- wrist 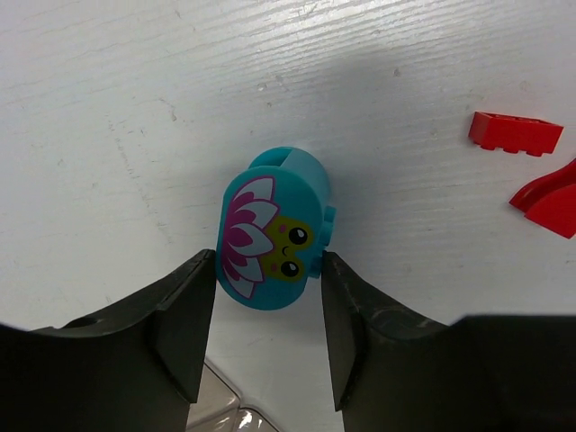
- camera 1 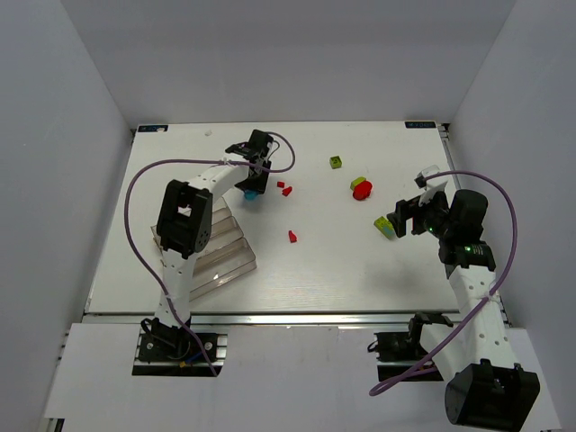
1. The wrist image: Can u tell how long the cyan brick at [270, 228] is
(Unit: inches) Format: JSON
{"result_in": 2.7}
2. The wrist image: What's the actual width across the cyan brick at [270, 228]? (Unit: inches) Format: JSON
{"result_in": 1.7}
